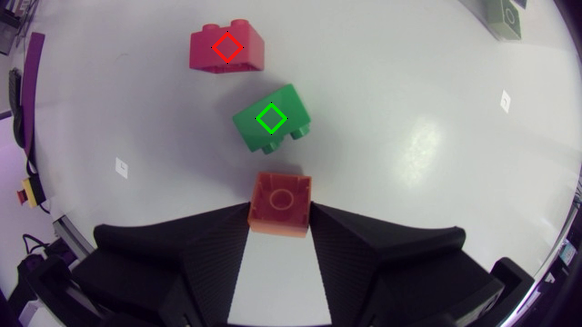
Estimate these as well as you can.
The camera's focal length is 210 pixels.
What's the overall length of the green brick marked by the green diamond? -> ~3.1 cm
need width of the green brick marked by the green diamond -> ~2.0 cm
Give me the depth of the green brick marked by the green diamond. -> ~9.0 cm
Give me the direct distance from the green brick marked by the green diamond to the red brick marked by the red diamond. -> ~3.9 cm
